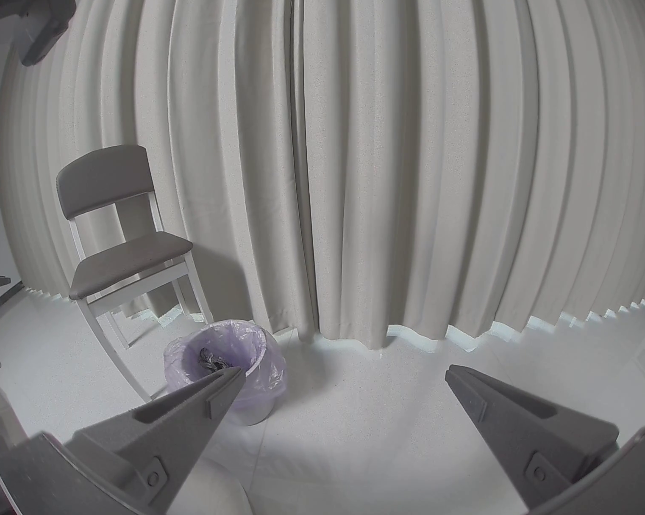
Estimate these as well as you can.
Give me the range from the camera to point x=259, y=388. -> 0.43 meters
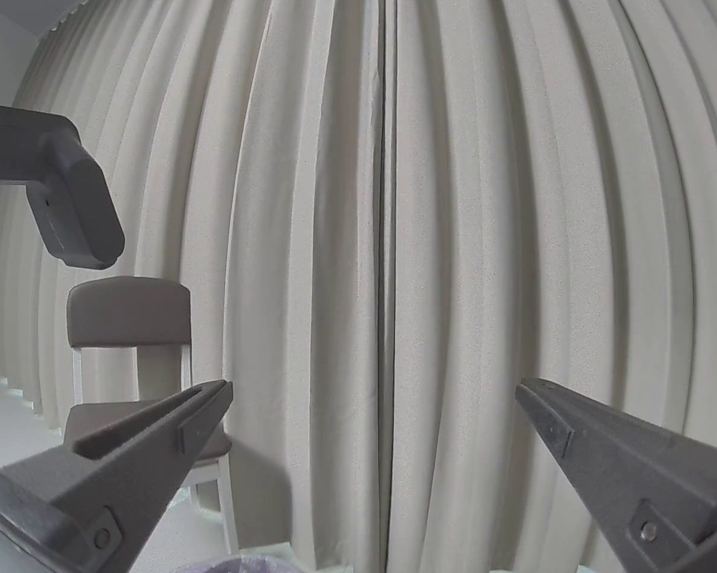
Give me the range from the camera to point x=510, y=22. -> 0.56 meters
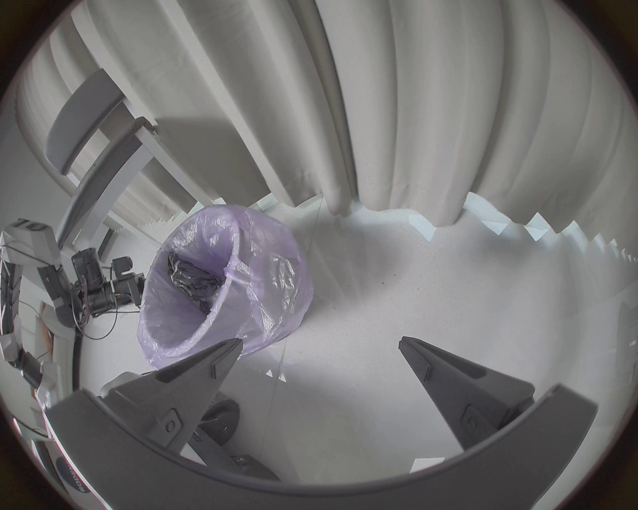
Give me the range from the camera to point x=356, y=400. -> 0.27 meters
